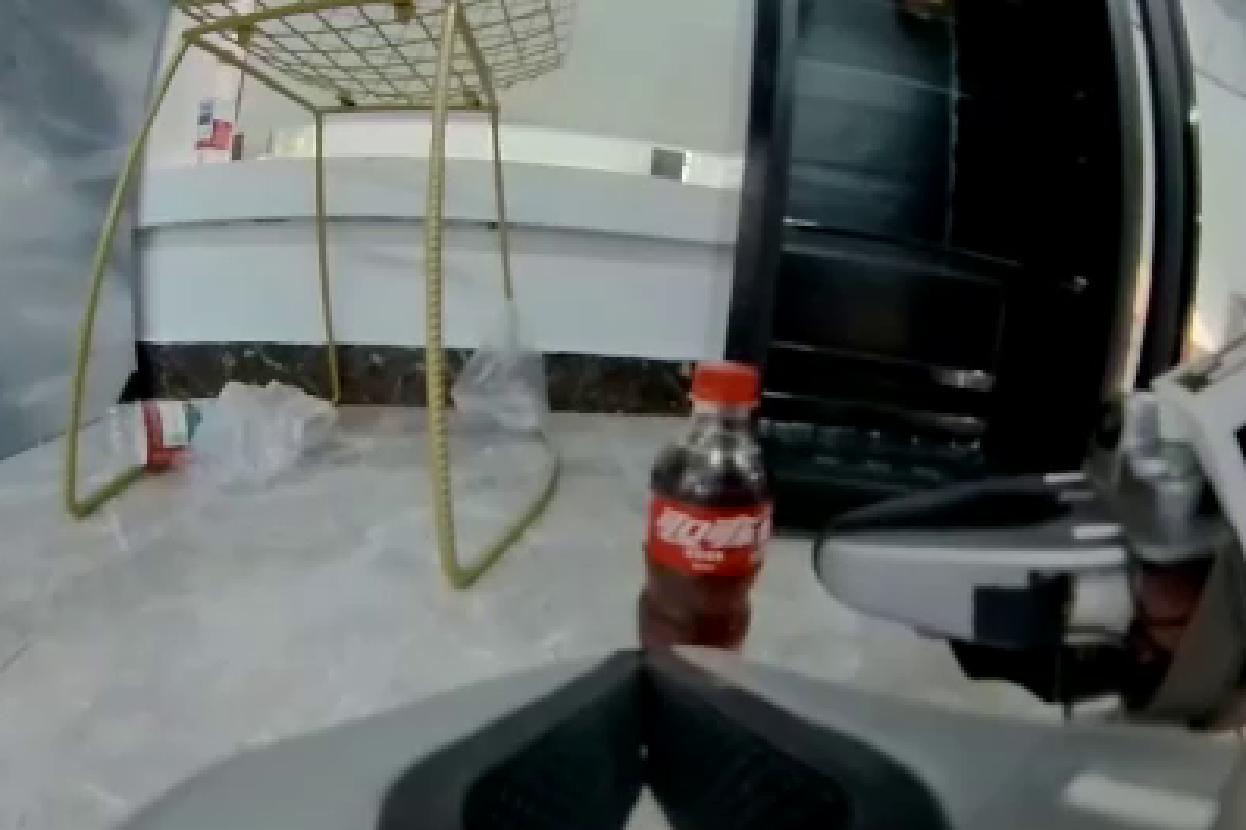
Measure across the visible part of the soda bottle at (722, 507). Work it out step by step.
Actual size ≈ 5.3 cm
Edge pixels: (649, 501), (767, 512)
Size in the image = √((767 - 649)² + (512 - 501)²) = 119 px
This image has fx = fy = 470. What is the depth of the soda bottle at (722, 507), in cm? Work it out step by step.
Depth = focal length × actual size / size in the image = 470 × 5.3 / 119 = 20.9 cm
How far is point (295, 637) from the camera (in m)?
0.215
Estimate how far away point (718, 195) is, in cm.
70.3
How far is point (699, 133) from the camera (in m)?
0.861
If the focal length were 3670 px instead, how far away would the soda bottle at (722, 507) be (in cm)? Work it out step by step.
Depth = focal length × actual size / size in the image = 3670 × 5.3 / 119 = 163.5 cm
